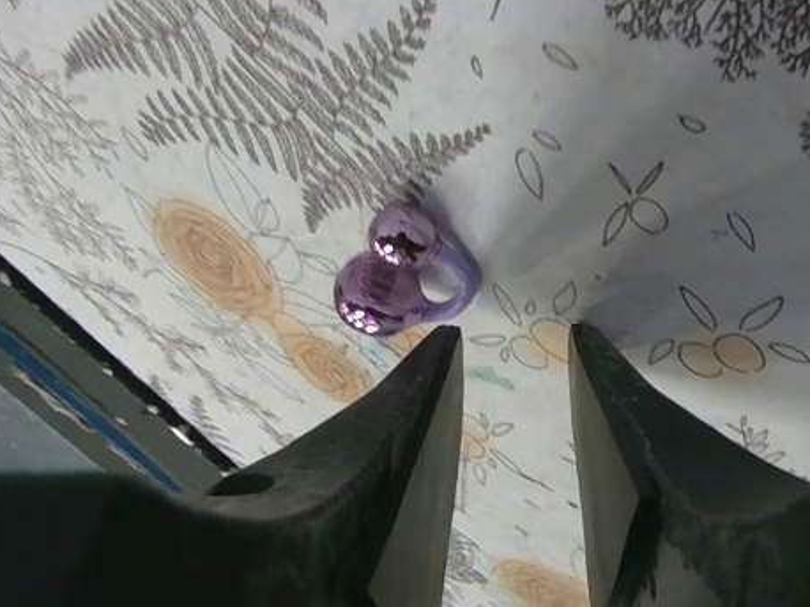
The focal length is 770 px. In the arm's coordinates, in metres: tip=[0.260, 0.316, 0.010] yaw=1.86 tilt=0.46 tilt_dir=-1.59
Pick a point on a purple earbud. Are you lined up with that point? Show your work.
Purple earbud: at (384, 305)
Spot straight below the gripper: (531, 317)
Offset right in the image ≈ -0.026 m
Offset up in the image ≈ 0.004 m
Image right, in the arm's axes = (cos(yaw), sin(yaw)) = (cos(1.86), sin(1.86)) = (-0.285, 0.958)
Image up, in the arm's axes = (-sin(yaw), cos(yaw)) = (-0.958, -0.285)
Move = offset right × image right + offset up × image up = -0.026 × (-0.285, 0.958) + 0.004 × (-0.958, -0.285) = (0.004, -0.026) m
New position = tip + move = (0.260, 0.316) + (0.004, -0.026) = (0.264, 0.290) m
Distance to move = √(0.004² + (-0.026)²) = 0.026 m
Lined up (within 0.02 m)? 0.026 ≥ 0.02, so no
